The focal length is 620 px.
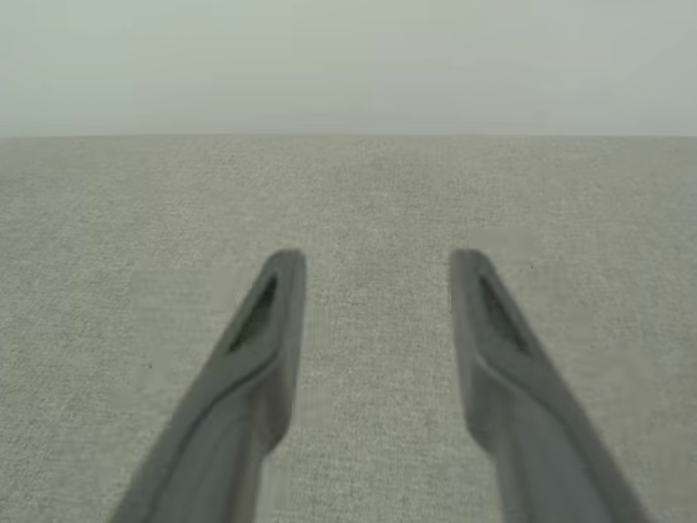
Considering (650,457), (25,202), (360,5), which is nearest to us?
(650,457)

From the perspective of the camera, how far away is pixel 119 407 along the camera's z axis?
0.968 ft

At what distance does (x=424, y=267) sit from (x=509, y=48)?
0.372 m

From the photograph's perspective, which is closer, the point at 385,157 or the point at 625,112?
the point at 385,157

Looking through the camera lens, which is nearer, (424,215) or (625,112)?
(424,215)

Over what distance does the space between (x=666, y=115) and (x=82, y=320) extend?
603 mm

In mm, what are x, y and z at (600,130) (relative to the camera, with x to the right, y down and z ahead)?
(280, -146, 661)

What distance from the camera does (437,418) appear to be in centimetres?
27.5

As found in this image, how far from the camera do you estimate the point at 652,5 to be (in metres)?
0.574

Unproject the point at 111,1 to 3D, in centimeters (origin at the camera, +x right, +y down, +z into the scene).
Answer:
(-25.8, -28.4, 65.9)

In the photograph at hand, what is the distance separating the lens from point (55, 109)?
756 mm

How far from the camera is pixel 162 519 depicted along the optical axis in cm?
6.8

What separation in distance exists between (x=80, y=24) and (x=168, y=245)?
43.0 cm

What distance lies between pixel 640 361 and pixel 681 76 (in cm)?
45.0

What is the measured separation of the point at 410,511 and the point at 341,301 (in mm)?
122

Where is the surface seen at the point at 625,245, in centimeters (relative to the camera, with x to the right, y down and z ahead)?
(16.6, -1.0, 35.9)

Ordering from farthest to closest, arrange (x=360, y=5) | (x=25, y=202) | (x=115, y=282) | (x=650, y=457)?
(x=360, y=5) → (x=25, y=202) → (x=115, y=282) → (x=650, y=457)

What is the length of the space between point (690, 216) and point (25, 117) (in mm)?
753

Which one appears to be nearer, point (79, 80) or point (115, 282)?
point (115, 282)

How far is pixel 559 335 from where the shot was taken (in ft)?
1.003

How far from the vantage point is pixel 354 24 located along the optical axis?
24.84 inches

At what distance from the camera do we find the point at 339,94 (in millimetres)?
682

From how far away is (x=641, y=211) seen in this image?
1.269 ft
